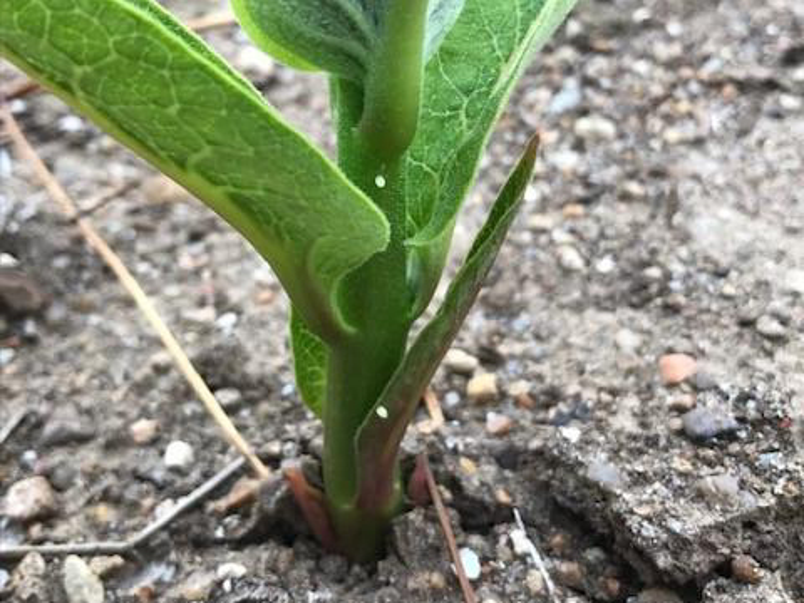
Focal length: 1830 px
[INFO] farther object (the small pebble at column 709, row 422 | the plant stem at column 367, row 337): The small pebble
[INFO] front-most of the broad green leaf at column 436, row 339, pixel column 228, row 451: The broad green leaf at column 436, row 339
[INFO] nearer the camera, pixel column 134, row 131 or pixel column 665, row 483: Pixel column 134, row 131
[INFO] pixel column 365, row 158 depth value: 6.9 in
[INFO] est. distance pixel column 134, row 131 to the small pebble at column 709, row 422: 3.4 in
